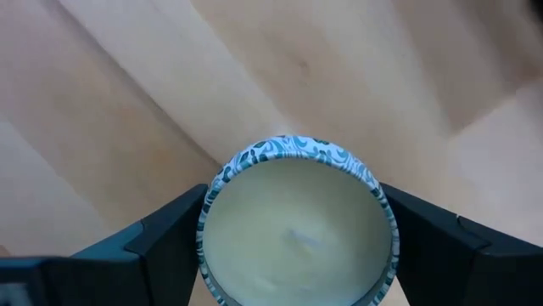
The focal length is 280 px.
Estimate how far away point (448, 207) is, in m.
0.12
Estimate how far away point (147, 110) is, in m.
0.11
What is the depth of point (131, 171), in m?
0.12
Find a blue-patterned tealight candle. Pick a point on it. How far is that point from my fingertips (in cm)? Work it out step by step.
Where the fingertips would meet: at (296, 200), depth ≈ 10.9 cm
Blue-patterned tealight candle: at (299, 238), depth ≈ 8.4 cm
Ahead = object depth - fingertip depth = 8.4 - 10.9 = -2.5 cm
Right of the fingertips ≈ -0.2 cm
Down from the fingertips ≈ 0.7 cm
Distance = √(ahead² + right² + down²) = √((-2.5)² + (-0.2)² + 0.7²) = 2.6 cm
